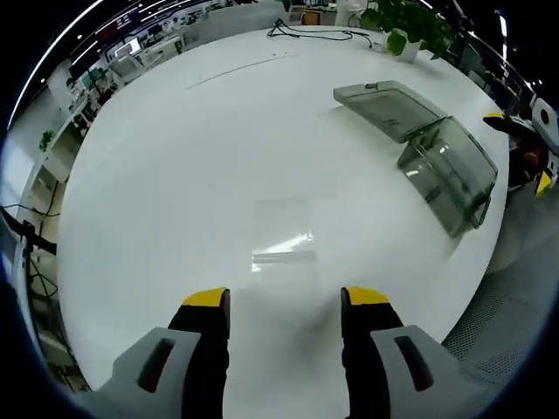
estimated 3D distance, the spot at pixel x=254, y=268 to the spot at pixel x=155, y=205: 138 millimetres
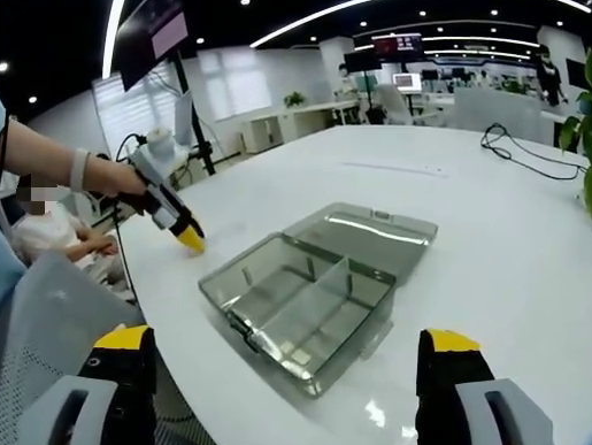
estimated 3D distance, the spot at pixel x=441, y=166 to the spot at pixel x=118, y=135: 5172 millimetres
